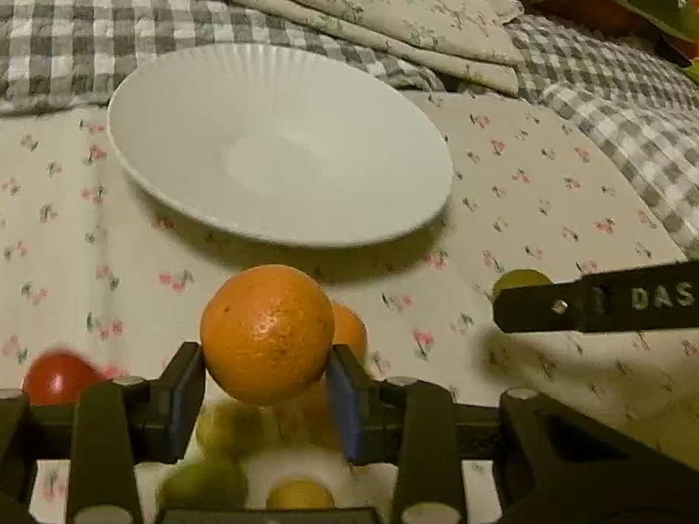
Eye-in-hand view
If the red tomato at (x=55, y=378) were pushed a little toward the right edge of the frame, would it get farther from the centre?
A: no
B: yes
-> A: no
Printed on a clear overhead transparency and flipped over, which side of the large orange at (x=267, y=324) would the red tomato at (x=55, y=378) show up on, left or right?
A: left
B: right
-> B: right
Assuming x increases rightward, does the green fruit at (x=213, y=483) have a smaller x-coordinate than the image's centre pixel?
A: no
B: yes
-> B: yes
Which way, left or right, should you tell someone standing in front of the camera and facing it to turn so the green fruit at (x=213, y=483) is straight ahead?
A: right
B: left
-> A: right
